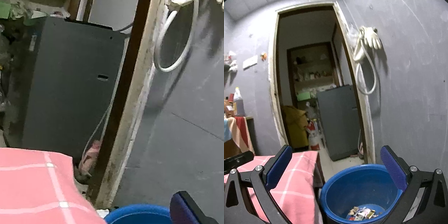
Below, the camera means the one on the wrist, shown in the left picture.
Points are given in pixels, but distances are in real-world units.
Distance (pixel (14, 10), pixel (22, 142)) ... 44.9in
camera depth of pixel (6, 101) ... 56.9in
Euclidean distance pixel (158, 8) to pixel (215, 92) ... 15.8in
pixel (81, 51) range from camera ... 44.2in
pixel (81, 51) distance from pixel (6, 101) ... 27.5in
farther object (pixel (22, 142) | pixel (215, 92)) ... Pixel (22, 142)
